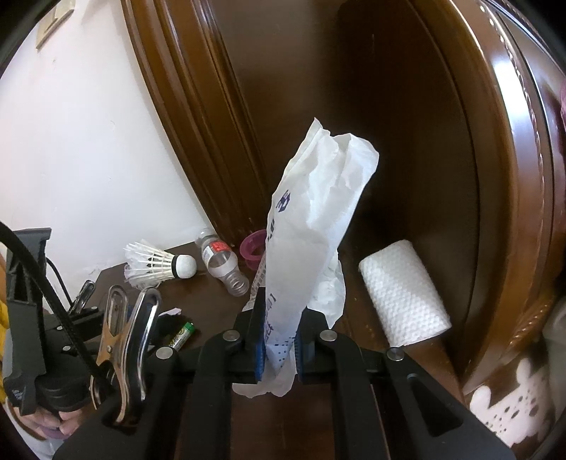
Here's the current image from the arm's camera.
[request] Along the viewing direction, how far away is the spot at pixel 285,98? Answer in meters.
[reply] 0.157
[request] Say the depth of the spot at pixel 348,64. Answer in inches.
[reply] 5.4
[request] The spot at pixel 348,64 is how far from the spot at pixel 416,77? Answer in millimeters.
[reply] 84
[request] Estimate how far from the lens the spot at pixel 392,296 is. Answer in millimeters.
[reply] 131
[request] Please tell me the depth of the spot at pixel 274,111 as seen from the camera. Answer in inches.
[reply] 6.4
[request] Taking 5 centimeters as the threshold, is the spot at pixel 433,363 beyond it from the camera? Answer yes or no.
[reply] Yes.
